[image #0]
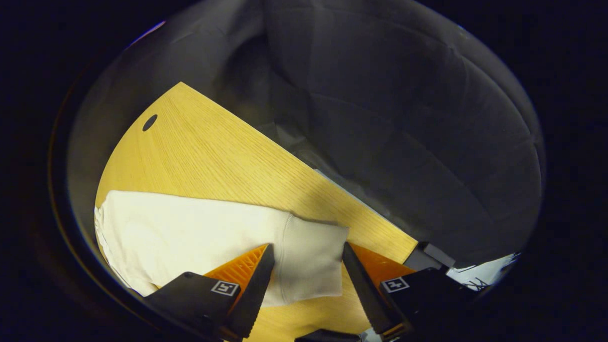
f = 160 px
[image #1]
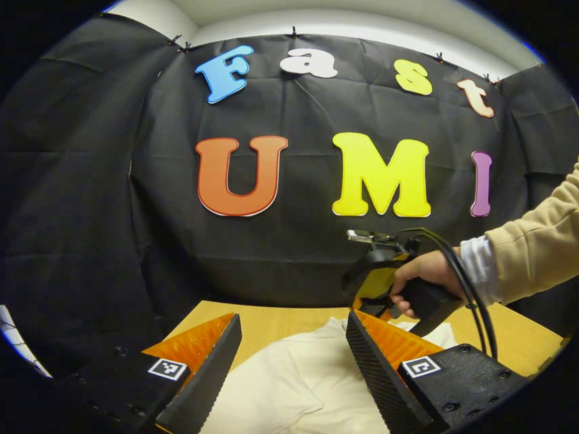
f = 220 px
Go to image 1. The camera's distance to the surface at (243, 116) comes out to 64.2 centimeters.
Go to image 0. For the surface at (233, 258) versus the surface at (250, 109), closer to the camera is the surface at (233, 258).
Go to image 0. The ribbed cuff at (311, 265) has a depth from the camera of 12.3 centimeters.
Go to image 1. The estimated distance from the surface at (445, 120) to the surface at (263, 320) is 104.8 centimeters.
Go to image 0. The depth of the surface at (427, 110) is 30.1 centimeters.
